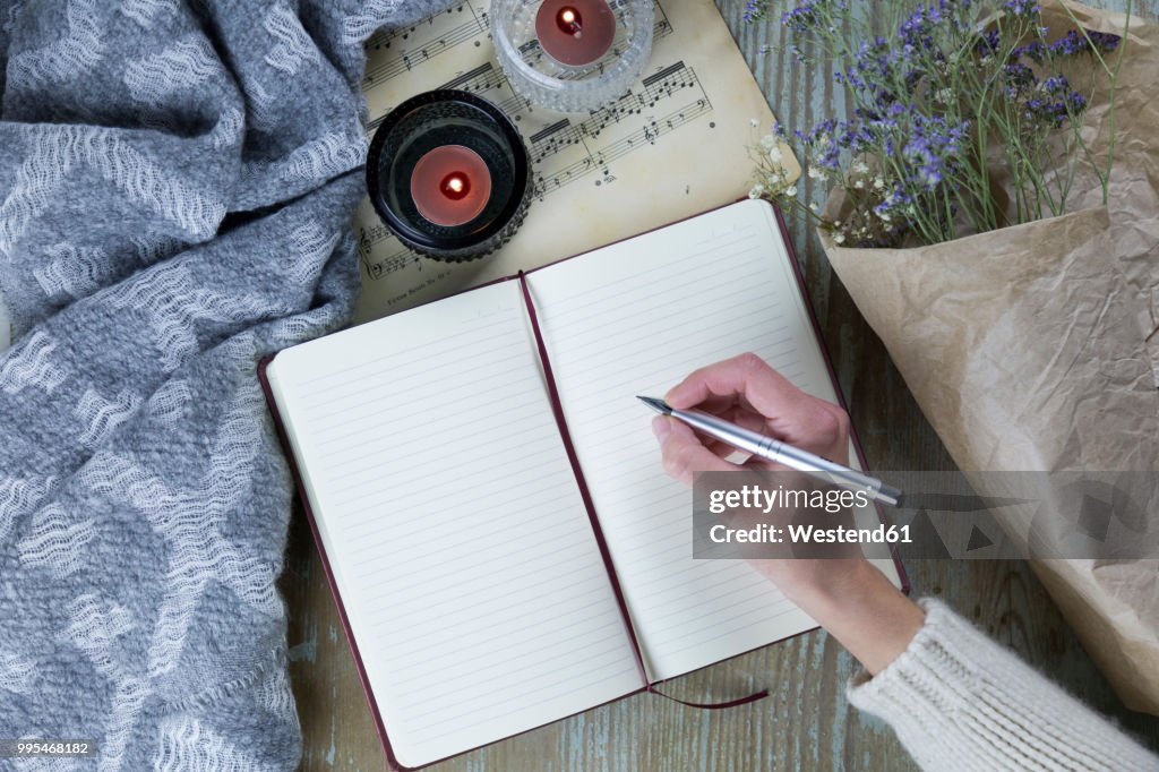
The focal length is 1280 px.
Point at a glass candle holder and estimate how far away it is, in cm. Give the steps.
Location: (448, 176)
Edge pixels: (405, 101), (492, 250)
Apparent size = √((492 - 405)² + (250 - 101)²) = 173 px
Physical size ≈ 8.3 cm
Distance from the camera = focal length · physical size / apparent size = 1280 · 8.3 / 173 = 61.4 cm
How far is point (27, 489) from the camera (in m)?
0.603
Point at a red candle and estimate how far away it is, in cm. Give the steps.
Location: (449, 186)
Edge pixels: (425, 217), (478, 153)
Apparent size = √((478 - 425)² + (217 - 153)²) = 83 px
Physical size ≈ 4.0 cm
Distance from the camera = focal length · physical size / apparent size = 1280 · 4.0 / 83 = 61.7 cm
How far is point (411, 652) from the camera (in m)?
0.613
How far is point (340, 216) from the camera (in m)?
0.629
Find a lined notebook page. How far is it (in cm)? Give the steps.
Location: (452, 525)
Edge pixels: (389, 317), (522, 730)
Apparent size = √((522 - 389)² + (730 - 317)²) = 434 px
Physical size ≈ 21.0 cm
Distance from the camera = focal length · physical size / apparent size = 1280 · 21.0 / 434 = 61.9 cm
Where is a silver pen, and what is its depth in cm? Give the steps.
Location: (778, 452)
Edge pixels: (636, 396), (901, 496)
Apparent size = √((901 - 636)² + (496 - 396)²) = 283 px
Physical size ≈ 12.0 cm
Distance from the camera = focal length · physical size / apparent size = 1280 · 12.0 / 283 = 54.3 cm
